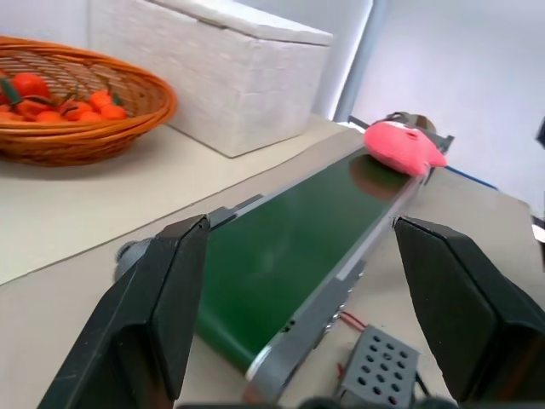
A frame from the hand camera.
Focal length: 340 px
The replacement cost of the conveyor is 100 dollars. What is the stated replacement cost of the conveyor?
The stated replacement cost of the conveyor is 100 dollars.
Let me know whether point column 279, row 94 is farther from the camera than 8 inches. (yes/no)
yes
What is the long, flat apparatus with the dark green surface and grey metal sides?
A conveyor belt.
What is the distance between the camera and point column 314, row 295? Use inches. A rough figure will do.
8
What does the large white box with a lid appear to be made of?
The white box appears to be made of polystyrene foam.
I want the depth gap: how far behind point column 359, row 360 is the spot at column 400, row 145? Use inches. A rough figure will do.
7
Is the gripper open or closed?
The gripper is open.
